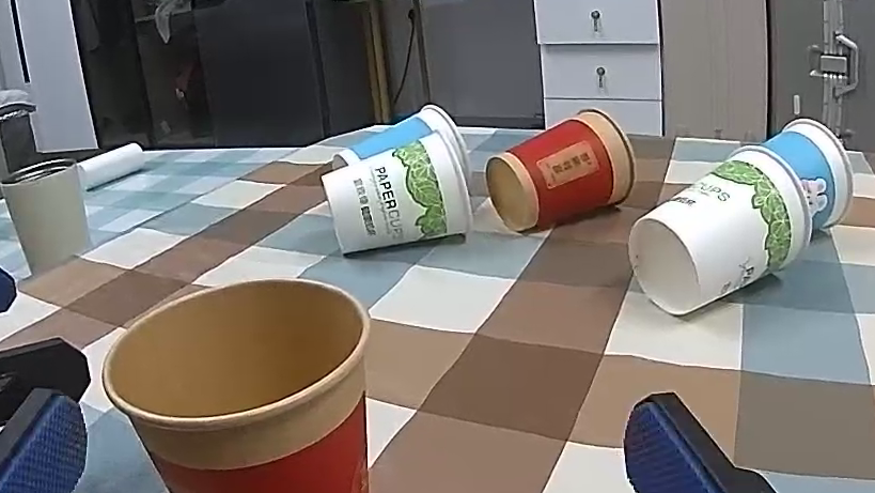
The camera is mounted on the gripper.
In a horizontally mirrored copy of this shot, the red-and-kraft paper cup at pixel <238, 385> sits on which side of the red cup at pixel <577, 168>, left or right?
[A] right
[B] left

A

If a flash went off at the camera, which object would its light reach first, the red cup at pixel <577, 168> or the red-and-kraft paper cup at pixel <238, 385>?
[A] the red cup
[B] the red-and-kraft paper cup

B

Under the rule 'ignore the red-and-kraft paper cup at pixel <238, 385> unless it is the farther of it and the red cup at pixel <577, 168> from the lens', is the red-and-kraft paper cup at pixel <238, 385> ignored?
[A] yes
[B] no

A

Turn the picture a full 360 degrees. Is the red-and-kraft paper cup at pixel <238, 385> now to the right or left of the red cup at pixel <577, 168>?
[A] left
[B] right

A

